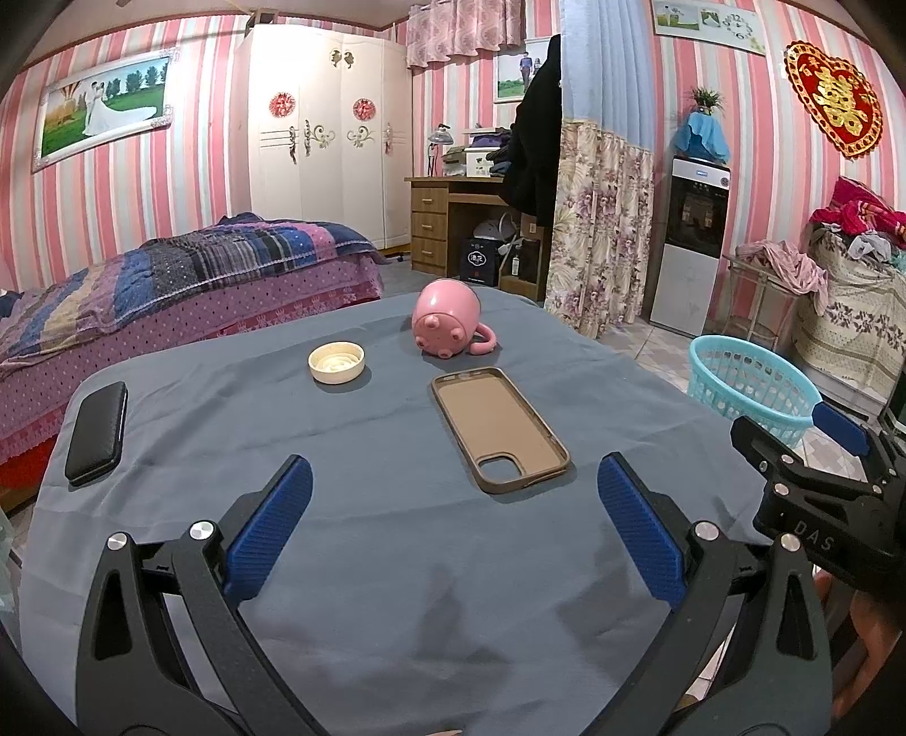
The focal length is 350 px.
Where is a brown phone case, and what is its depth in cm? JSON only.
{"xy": [488, 415], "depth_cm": 30.6}
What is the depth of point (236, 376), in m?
0.329
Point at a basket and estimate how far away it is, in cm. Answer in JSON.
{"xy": [737, 376], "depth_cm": 46.9}
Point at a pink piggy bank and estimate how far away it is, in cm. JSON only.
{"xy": [448, 307], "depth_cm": 37.8}
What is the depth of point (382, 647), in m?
0.132
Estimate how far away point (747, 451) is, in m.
0.126
